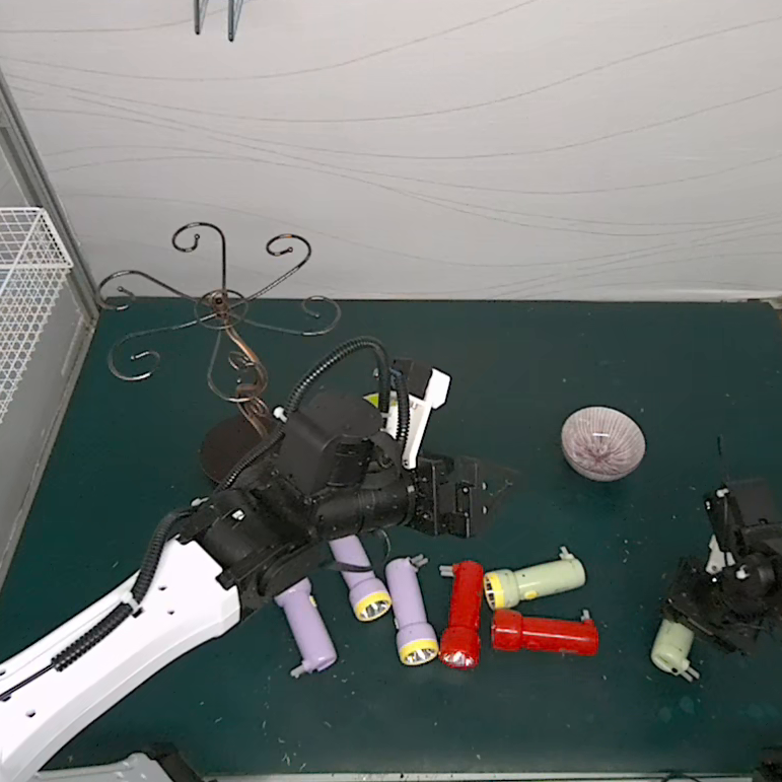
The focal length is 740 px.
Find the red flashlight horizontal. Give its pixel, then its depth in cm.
(536, 636), 84.7 cm
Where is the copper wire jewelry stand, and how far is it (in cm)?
(294, 470), 54.9 cm
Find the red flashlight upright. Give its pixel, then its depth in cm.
(461, 641), 84.8 cm
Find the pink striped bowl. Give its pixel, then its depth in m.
(607, 443), 1.046 m
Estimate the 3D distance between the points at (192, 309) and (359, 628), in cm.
41.8
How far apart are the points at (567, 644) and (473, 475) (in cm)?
35.7
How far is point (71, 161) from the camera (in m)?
1.050
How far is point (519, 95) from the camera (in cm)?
98.7
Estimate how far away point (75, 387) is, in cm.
114.0
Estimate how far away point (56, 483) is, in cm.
103.3
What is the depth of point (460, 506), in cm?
62.4
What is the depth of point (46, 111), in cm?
98.7
